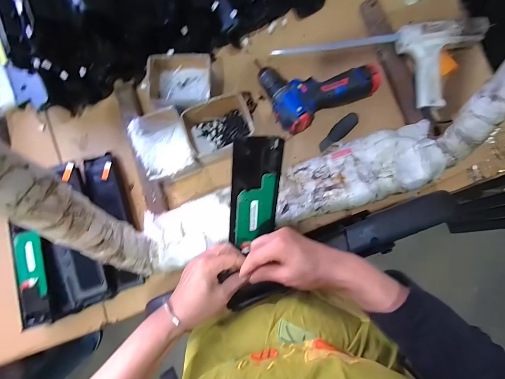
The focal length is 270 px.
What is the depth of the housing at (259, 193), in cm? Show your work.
Opposite edges: (247, 137), (241, 250)
True span: about 16.4 cm
Apparent span = sqrt((247 - 241)^2 + (250 - 137)^2) = 113 px
Depth = focal length * true span / apparent span = 270 * 16.4 / 113 = 39.2 cm
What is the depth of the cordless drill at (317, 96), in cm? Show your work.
Opposite edges: (258, 80), (380, 83)
True span: about 24.3 cm
Apparent span = sqrt((380 - 258)^2 + (83 - 80)^2) = 122 px
Depth = focal length * true span / apparent span = 270 * 24.3 / 122 = 53.8 cm
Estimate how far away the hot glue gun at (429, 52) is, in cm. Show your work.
Opposite edges: (397, 31), (487, 31)
True span: about 17.2 cm
Apparent span = 487 - 397 = 90 px
Depth = focal length * true span / apparent span = 270 * 17.2 / 90 = 51.6 cm
